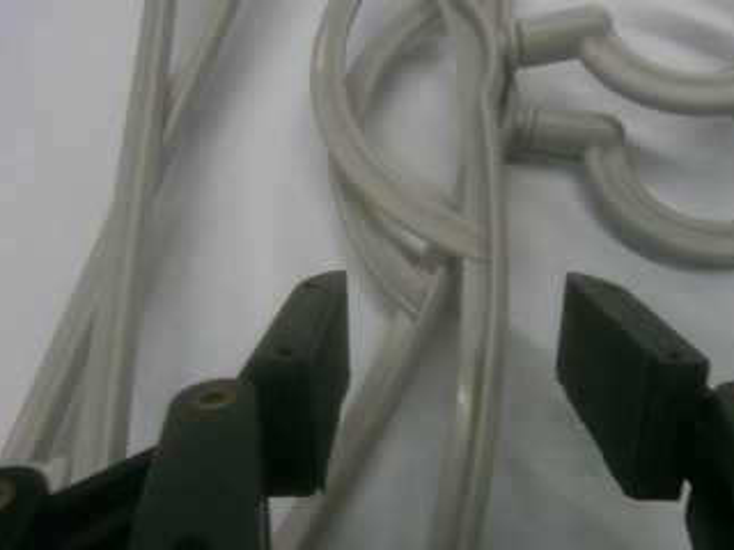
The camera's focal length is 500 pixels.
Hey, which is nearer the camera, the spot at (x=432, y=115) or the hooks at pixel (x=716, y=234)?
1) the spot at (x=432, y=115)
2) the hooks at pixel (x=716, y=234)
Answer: 2
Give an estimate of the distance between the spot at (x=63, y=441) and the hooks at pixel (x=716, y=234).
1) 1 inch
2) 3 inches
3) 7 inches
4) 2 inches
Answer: 3
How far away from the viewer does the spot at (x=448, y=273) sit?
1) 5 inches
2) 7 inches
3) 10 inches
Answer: 1
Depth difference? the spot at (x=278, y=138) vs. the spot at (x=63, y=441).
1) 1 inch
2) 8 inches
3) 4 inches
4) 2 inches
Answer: 1
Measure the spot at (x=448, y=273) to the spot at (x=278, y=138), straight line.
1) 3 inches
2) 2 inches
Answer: 1
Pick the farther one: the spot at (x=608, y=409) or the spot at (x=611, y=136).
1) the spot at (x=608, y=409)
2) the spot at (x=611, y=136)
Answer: 2
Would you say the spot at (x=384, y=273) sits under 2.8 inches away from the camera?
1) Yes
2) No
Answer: 2
